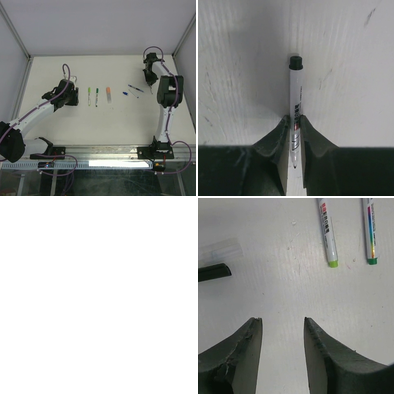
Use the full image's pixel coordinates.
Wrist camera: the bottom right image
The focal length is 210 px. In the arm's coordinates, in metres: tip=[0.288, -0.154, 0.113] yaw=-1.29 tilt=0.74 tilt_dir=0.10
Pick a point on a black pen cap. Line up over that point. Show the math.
Black pen cap: at (210, 272)
Spot straight below the gripper: (269, 299)
Gap right in the image ≈ -0.062 m
Gap up in the image ≈ 0.031 m
Image right, in the arm's axes = (cos(yaw), sin(yaw)) = (cos(-1.29), sin(-1.29)) = (0.277, -0.961)
Image up, in the arm's axes = (-sin(yaw), cos(yaw)) = (0.961, 0.277)
Move = gap right · image right + gap up · image up = -0.062 · (0.277, -0.961) + 0.031 · (0.961, 0.277) = (0.013, 0.068) m
New position = tip + move = (0.288, -0.154) + (0.013, 0.068) = (0.301, -0.086) m
Length of the move = √(0.013² + 0.068²) = 0.069 m
Lined up to begin with (within 0.02 m)? 0.069 ≥ 0.02, so no
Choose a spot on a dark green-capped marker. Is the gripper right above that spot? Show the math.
Dark green-capped marker: at (368, 212)
Spot straight below the gripper: (269, 299)
Gap right in the image ≈ 0.107 m
Gap up in the image ≈ 0.096 m
Image right, in the arm's axes = (cos(yaw), sin(yaw)) = (cos(-1.29), sin(-1.29)) = (0.277, -0.961)
Image up, in the arm's axes = (-sin(yaw), cos(yaw)) = (0.961, 0.277)
Move = gap right · image right + gap up · image up = 0.107 · (0.277, -0.961) + 0.096 · (0.961, 0.277) = (0.122, -0.076) m
New position = tip + move = (0.288, -0.154) + (0.122, -0.076) = (0.410, -0.230) m
Length of the move = √(0.122² + (-0.076)²) = 0.144 m
Lined up (within 0.02 m)? 0.144 ≥ 0.02, so no
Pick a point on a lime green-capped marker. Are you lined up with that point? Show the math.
Lime green-capped marker: at (324, 216)
Spot straight below the gripper: (269, 299)
Gap right in the image ≈ 0.058 m
Gap up in the image ≈ 0.090 m
Image right, in the arm's axes = (cos(yaw), sin(yaw)) = (cos(-1.29), sin(-1.29)) = (0.277, -0.961)
Image up, in the arm's axes = (-sin(yaw), cos(yaw)) = (0.961, 0.277)
Move = gap right · image right + gap up · image up = 0.058 · (0.277, -0.961) + 0.090 · (0.961, 0.277) = (0.103, -0.031) m
New position = tip + move = (0.288, -0.154) + (0.103, -0.031) = (0.391, -0.185) m
Length of the move = √(0.103² + (-0.031)²) = 0.108 m
Lined up (within 0.02 m)? 0.108 ≥ 0.02, so no
